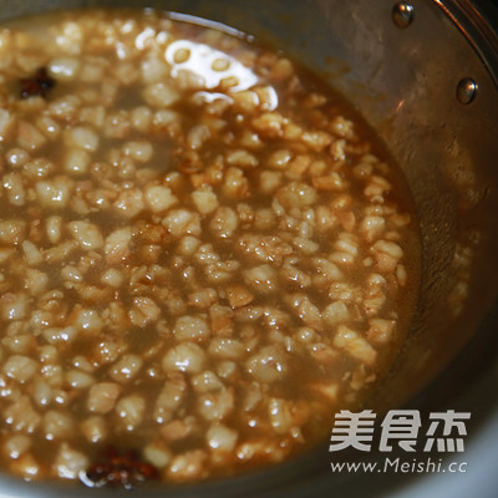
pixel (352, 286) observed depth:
54.6 centimetres
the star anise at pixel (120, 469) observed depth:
47.4 centimetres
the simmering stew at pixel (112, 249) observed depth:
54.7 centimetres
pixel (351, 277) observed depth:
54.9 centimetres
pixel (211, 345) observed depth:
51.5 centimetres
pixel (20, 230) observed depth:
55.2 centimetres
